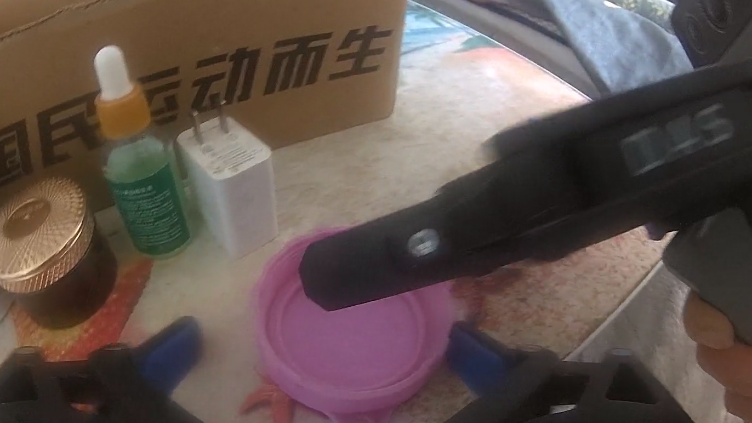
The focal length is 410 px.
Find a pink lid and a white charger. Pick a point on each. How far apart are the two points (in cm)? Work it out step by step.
Pink lid: at (348, 364), depth ≈ 14.2 cm
White charger: at (229, 166), depth ≈ 15.2 cm
Offset across the image ≈ 8.5 cm
Depth offset = 15.2 - 14.2 = 1.0 cm
Distance = √(offset across the image² + depth offset²) = √(8.5² + 1.0²) = 8.6 cm
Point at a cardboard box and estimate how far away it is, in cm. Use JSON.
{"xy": [284, 23], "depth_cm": 17.7}
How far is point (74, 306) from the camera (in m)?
0.14
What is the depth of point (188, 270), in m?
0.17
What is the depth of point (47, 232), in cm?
13.0
